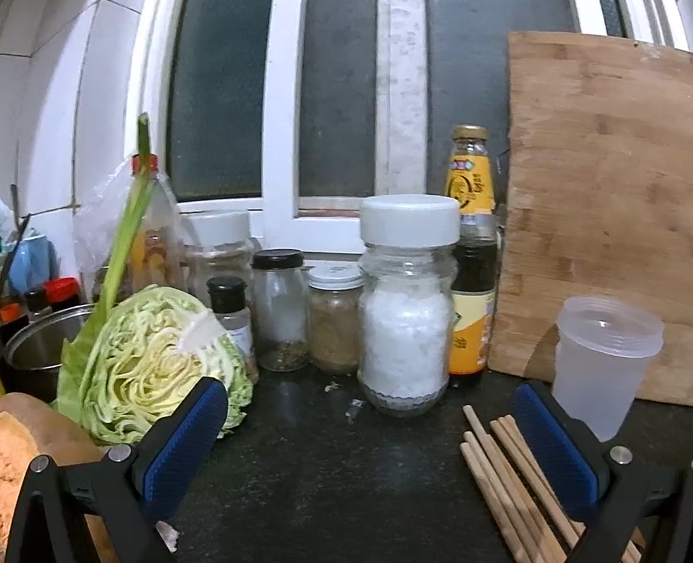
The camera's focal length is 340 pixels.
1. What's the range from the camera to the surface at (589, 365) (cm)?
19.1 cm.
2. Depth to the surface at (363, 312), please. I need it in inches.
10.4 in.
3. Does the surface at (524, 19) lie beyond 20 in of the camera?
No.
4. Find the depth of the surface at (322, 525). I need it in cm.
16.6 cm.
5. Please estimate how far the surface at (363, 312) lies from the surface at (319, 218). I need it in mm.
154 mm.
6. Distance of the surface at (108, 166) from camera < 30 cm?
No.
